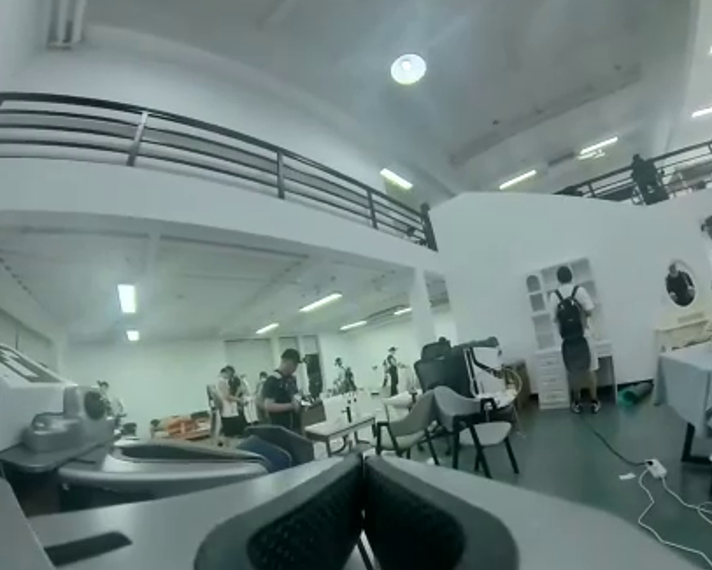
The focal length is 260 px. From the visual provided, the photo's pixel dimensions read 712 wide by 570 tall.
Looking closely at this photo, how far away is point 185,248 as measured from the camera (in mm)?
2834

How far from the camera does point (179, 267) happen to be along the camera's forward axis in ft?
10.523

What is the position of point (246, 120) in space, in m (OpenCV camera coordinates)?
(-1.577, -2.434, 3.473)

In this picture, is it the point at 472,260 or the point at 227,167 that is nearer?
the point at 227,167

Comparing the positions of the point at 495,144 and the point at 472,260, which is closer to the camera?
the point at 472,260

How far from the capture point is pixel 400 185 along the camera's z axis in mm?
7004

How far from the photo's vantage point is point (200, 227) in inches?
86.90

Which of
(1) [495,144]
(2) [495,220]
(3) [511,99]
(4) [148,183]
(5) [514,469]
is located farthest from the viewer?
(1) [495,144]

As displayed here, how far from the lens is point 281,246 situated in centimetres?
289.9

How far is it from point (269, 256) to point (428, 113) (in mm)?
4761

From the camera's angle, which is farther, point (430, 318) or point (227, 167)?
point (430, 318)

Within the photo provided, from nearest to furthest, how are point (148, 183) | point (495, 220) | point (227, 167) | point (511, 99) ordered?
1. point (148, 183)
2. point (227, 167)
3. point (495, 220)
4. point (511, 99)

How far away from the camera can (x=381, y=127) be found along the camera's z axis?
18.260 ft

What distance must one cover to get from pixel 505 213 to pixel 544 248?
0.886 m

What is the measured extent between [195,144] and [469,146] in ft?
21.047

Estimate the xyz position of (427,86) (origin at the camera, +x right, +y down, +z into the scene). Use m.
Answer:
(1.377, -4.018, 4.686)

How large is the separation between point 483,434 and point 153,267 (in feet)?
13.415

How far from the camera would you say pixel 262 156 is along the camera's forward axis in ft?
9.947

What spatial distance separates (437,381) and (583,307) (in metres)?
1.984

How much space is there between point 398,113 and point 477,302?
168.63 inches

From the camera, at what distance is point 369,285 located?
525.2cm

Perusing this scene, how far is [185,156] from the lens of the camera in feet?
8.011

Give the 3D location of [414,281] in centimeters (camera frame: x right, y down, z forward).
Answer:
(95.0, -6.7, 422.6)
